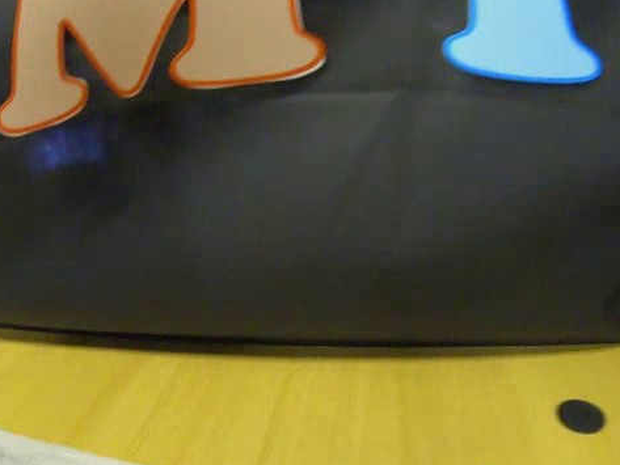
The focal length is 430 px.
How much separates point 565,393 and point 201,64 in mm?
490

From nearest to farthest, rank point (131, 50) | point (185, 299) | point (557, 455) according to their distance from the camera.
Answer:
point (557, 455) → point (131, 50) → point (185, 299)

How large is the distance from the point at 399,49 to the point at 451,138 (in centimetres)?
9.8

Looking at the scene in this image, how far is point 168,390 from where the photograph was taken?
0.39 meters

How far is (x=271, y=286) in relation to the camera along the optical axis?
1.288ft

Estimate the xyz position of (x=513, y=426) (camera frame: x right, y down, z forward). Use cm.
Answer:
(17.5, 18.6, 29.4)

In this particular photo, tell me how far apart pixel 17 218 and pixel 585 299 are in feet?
2.07

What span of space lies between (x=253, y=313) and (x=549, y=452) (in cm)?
31.3

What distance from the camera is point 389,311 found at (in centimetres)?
38.5

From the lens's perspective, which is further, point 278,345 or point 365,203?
point 278,345

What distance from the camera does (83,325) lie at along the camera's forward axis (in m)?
0.46

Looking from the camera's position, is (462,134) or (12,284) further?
(12,284)

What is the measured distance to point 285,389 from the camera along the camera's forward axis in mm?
382

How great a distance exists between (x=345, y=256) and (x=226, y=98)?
0.19 meters

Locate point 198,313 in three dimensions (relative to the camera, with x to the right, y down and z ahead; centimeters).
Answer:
(-11.7, 9.1, 41.9)

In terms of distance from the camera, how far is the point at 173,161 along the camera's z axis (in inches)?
14.52

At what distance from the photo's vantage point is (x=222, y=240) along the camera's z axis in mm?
385

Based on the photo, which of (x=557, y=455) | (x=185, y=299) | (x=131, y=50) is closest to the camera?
(x=557, y=455)

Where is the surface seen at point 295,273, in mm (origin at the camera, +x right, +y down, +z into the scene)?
(-13, 42, 385)

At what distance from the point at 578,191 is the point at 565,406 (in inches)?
9.08

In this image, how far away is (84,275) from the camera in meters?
0.42

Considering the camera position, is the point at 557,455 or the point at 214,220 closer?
the point at 557,455

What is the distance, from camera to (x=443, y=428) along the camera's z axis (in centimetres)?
30.6
